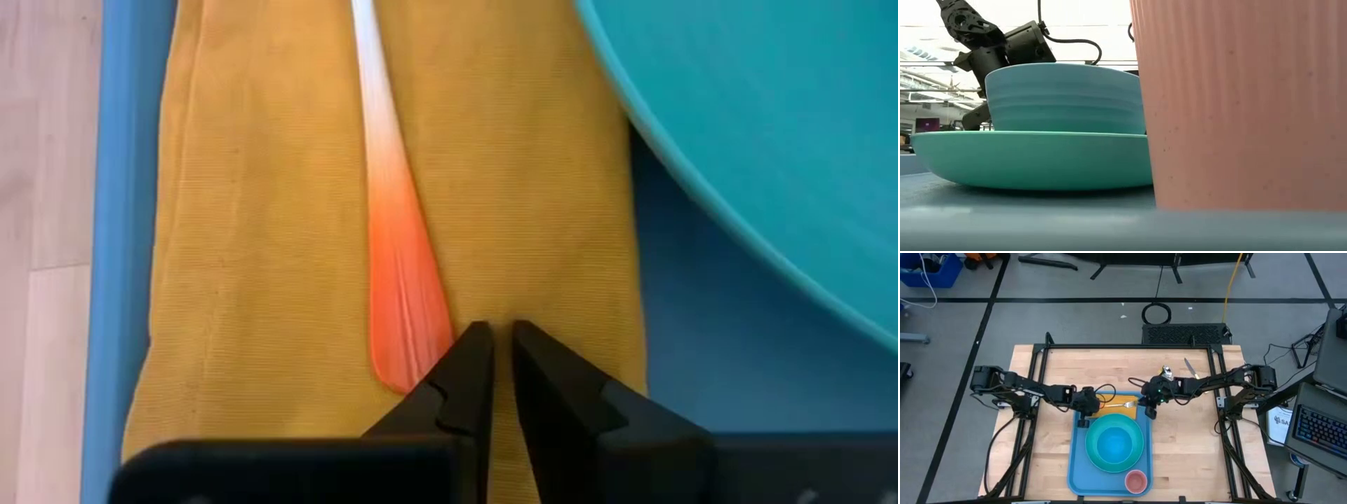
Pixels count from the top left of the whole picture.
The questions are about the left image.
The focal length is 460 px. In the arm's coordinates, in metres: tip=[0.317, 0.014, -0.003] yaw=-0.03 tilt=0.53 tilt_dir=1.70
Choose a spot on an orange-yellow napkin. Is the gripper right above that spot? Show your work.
Orange-yellow napkin: at (266, 210)
Where the gripper would land: (495, 335)
Gap right in the image ≈ -0.054 m
Gap up in the image ≈ 0.028 m
Image right, in the arm's axes = (cos(yaw), sin(yaw)) = (cos(-0.03), sin(-0.03)) = (1.000, -0.030)
Image up, in the arm's axes = (-sin(yaw), cos(yaw)) = (0.030, 1.000)
Move = gap right × image right + gap up × image up = -0.054 × (1.000, -0.030) + 0.028 × (0.030, 1.000) = (-0.053, 0.030) m
Goal = tip + move = (0.317, 0.014) + (-0.053, 0.030) = (0.264, 0.044) m
Length of the move = √((-0.053)² + 0.030²) = 0.061 m
Lined up (within 0.02 m)? 0.061 ≥ 0.02, so no
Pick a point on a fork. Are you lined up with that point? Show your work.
Fork: at (397, 266)
Where the gripper would land: (495, 335)
Gap right in the image ≈ -0.021 m
Gap up in the image ≈ 0.014 m
Image right, in the arm's axes = (cos(yaw), sin(yaw)) = (cos(-0.03), sin(-0.03)) = (1.000, -0.030)
Image up, in the arm's axes = (-sin(yaw), cos(yaw)) = (0.030, 1.000)
Move = gap right × image right + gap up × image up = -0.021 × (1.000, -0.030) + 0.014 × (0.030, 1.000) = (-0.021, 0.015) m
Goal = tip + move = (0.317, 0.014) + (-0.021, 0.015) = (0.296, 0.029) m
Length of the move = √((-0.021)² + 0.015²) = 0.026 m
Lined up (within 0.02 m)? 0.026 ≥ 0.02, so no
